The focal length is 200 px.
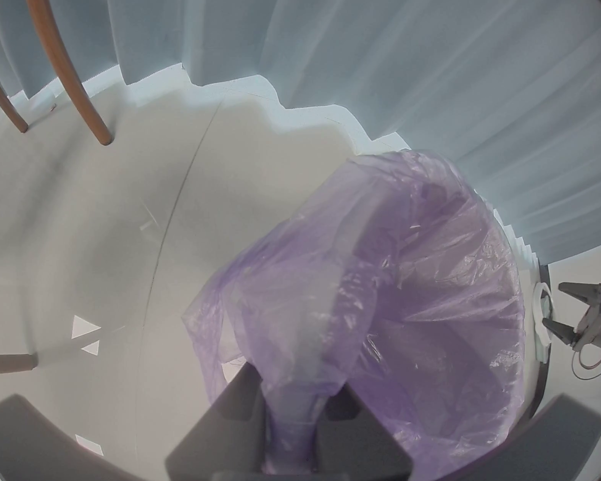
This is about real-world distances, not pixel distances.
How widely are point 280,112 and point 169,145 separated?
25.8cm

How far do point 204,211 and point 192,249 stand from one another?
0.215 ft

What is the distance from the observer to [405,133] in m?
0.486

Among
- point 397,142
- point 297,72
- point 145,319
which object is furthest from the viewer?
point 397,142

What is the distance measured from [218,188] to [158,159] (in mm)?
128

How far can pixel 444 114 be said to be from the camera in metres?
0.381

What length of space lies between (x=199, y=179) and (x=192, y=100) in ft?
0.727

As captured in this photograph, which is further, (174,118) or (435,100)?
(435,100)

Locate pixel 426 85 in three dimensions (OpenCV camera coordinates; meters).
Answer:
(0.246, -0.293, 0.283)

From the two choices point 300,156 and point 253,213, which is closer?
point 253,213

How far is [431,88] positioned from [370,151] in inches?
8.63

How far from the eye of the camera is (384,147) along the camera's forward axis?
51.4 centimetres

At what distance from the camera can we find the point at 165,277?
0.245 m

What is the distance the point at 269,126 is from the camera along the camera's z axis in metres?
0.389

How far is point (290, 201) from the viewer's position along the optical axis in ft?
1.154

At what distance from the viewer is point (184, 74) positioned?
1.150 ft

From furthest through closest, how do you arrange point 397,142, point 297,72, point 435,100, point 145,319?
point 397,142, point 435,100, point 297,72, point 145,319

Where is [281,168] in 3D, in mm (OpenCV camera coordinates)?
(-36, -137, 366)

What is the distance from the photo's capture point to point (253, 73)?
0.367 meters

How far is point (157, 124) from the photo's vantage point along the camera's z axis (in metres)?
0.299

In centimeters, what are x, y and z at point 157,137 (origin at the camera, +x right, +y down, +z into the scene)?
(-26.8, -19.9, 29.4)

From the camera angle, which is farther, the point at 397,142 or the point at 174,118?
the point at 397,142

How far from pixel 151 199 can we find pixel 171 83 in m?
0.328
